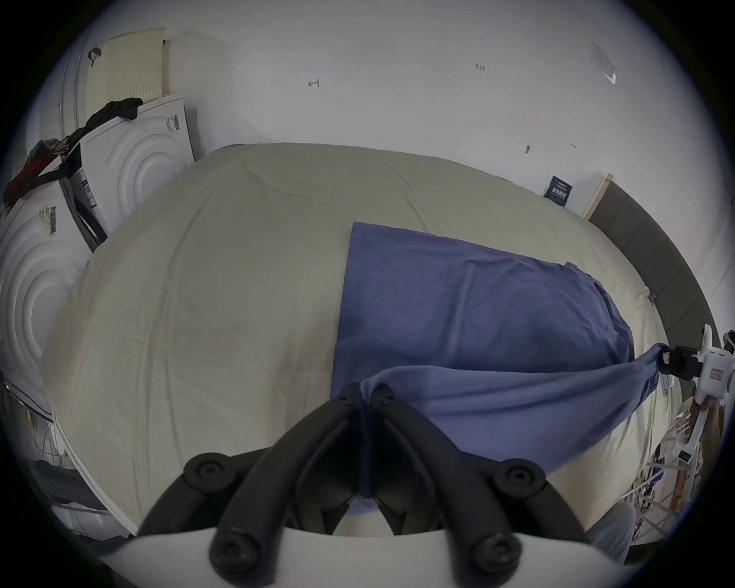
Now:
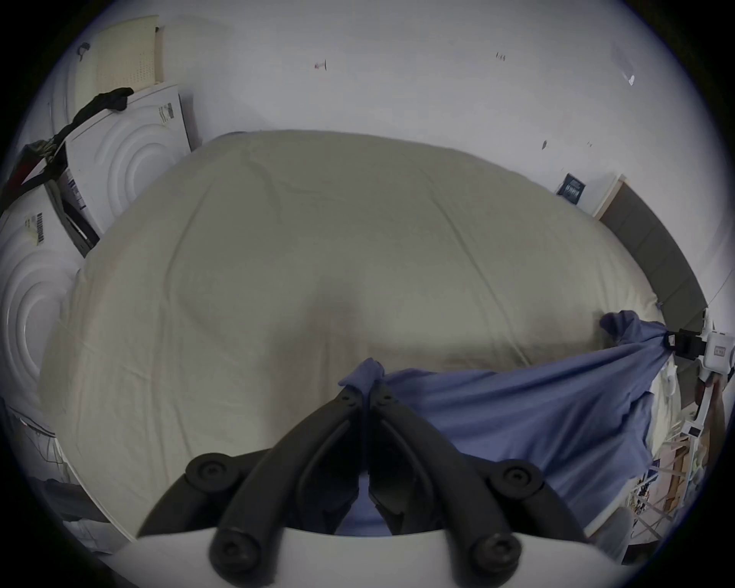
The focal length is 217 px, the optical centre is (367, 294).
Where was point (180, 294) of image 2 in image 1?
[185, 277]
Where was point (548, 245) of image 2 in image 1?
[523, 239]
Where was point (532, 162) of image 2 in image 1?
[516, 167]
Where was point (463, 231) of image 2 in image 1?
[434, 226]
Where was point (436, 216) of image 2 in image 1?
[410, 214]
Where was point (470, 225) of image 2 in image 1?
[442, 221]
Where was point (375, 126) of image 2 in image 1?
[364, 139]
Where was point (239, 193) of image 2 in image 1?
[238, 197]
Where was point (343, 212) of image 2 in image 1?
[327, 212]
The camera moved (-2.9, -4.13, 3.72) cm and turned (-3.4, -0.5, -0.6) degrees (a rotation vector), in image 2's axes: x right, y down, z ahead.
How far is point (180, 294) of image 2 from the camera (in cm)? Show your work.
Same point in image 1: (185, 277)
Lens distortion: too large to triangulate
Depth by eye ≈ 20.1 cm
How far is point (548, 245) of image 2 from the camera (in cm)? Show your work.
Same point in image 1: (523, 239)
Lens distortion: too large to triangulate
Depth by eye ≈ 35.4 cm
